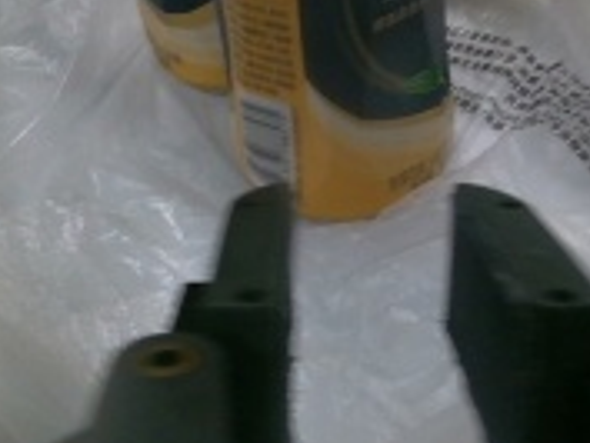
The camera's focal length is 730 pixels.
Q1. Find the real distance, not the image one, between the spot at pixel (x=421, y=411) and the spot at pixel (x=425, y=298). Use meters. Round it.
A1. 0.03

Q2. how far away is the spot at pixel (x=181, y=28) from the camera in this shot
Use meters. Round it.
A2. 0.21

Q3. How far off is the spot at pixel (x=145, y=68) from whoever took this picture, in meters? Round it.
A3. 0.24

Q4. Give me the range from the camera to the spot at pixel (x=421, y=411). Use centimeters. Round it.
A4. 16

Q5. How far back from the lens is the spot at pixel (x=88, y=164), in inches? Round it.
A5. 9

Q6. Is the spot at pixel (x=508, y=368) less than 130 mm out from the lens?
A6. yes

